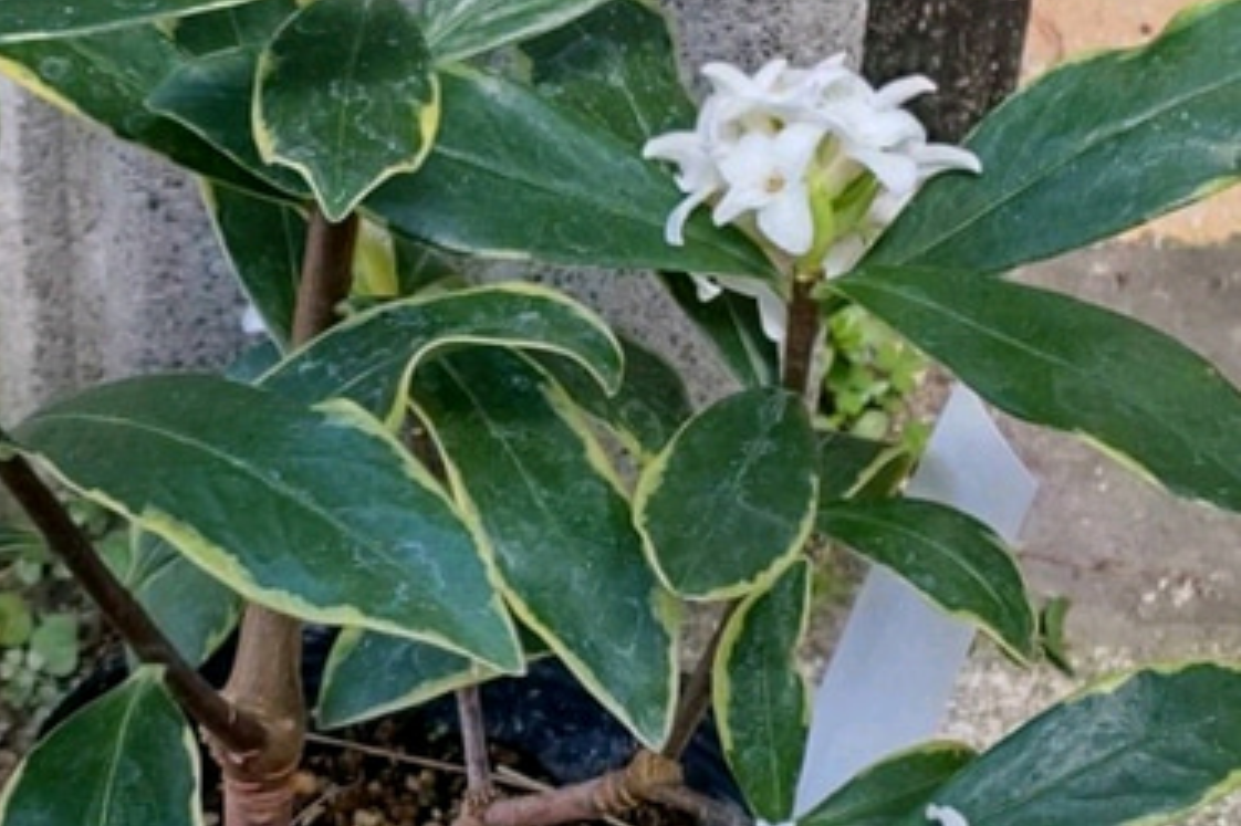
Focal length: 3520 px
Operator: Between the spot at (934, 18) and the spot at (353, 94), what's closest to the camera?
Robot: spot at (353, 94)
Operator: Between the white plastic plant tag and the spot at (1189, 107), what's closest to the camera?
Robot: spot at (1189, 107)
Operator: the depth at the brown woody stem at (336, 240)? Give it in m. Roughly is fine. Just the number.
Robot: 0.48
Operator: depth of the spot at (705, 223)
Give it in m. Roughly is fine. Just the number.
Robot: 0.44
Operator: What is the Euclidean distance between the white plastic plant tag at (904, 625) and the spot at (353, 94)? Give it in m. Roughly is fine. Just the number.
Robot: 0.14
